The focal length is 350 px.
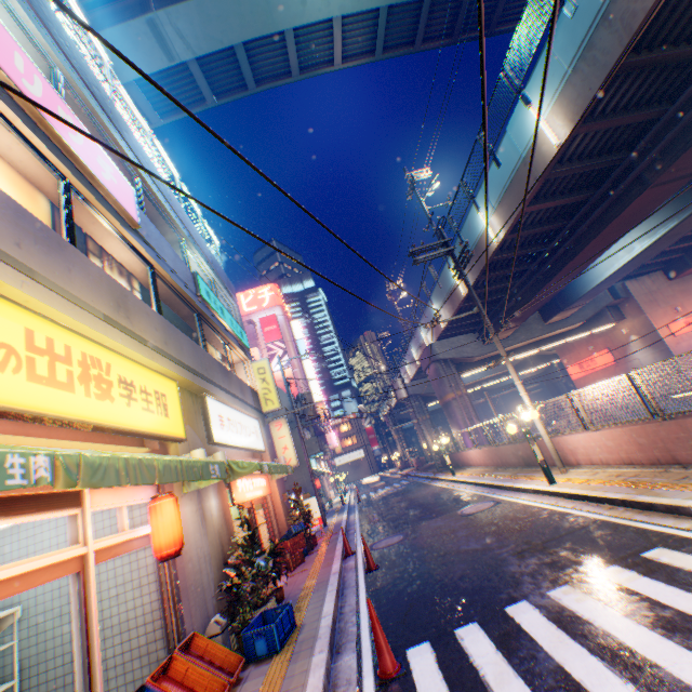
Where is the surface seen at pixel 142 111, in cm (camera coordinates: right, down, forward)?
(-1194, -1371, 2027)

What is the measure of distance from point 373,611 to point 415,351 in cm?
3051

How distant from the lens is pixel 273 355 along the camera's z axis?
167ft

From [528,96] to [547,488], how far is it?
41.1ft

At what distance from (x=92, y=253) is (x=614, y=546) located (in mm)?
10929

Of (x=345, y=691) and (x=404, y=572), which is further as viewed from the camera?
(x=404, y=572)

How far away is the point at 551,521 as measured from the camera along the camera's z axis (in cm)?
781

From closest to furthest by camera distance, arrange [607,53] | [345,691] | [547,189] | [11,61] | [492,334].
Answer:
[345,691]
[11,61]
[607,53]
[492,334]
[547,189]

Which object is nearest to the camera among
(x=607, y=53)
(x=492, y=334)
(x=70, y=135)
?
(x=70, y=135)

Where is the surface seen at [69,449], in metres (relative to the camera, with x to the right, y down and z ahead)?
(-3.24, 1.21, 4.06)

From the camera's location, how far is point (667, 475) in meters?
7.49

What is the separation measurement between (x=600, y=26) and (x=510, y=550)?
41.9 ft

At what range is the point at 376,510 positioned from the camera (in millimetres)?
18812

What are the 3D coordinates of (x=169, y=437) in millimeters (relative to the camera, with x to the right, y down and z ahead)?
(-3421, 1768, 6695)

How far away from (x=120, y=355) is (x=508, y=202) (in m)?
14.7

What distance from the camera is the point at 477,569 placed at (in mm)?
6668

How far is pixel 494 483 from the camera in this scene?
1348cm

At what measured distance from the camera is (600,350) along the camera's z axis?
108ft

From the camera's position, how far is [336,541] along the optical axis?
13.1m

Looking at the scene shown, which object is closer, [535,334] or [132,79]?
[132,79]

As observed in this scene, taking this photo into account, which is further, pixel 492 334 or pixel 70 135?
pixel 492 334

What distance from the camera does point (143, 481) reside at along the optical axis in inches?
157

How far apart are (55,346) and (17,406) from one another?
1.07m
